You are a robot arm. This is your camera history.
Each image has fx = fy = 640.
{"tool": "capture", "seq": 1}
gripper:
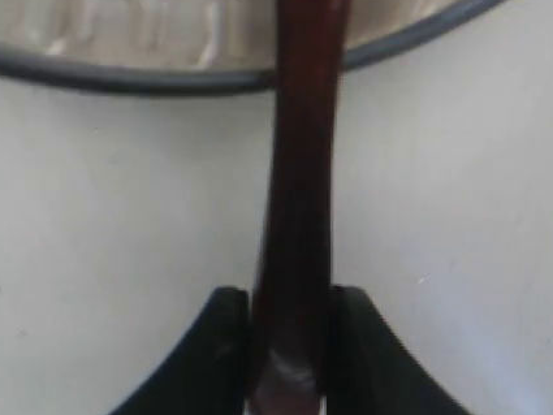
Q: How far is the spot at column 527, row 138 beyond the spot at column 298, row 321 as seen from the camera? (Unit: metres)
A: approx. 0.12 metres
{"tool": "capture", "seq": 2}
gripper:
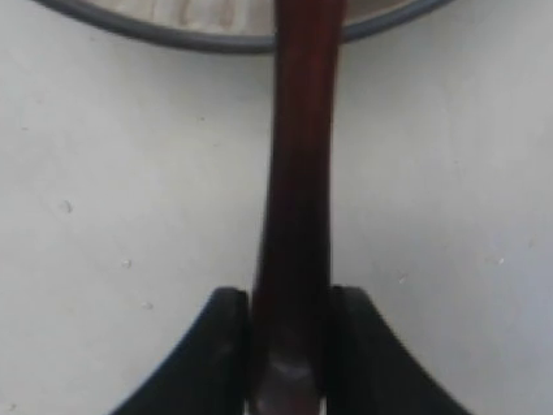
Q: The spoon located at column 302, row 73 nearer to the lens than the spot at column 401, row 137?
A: yes
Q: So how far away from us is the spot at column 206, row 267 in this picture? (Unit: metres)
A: approx. 0.24 metres
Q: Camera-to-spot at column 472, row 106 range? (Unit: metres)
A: approx. 0.22 metres
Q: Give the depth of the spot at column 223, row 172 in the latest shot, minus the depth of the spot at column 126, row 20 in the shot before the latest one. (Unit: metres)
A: 0.12 metres
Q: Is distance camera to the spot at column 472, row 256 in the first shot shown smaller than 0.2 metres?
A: no
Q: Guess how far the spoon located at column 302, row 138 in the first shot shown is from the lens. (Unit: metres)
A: approx. 0.09 metres
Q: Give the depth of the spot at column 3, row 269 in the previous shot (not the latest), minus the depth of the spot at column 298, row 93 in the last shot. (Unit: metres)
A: 0.09 metres
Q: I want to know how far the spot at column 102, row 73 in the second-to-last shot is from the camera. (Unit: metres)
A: approx. 0.07 metres
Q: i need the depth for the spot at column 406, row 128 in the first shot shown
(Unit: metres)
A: approx. 0.20 metres
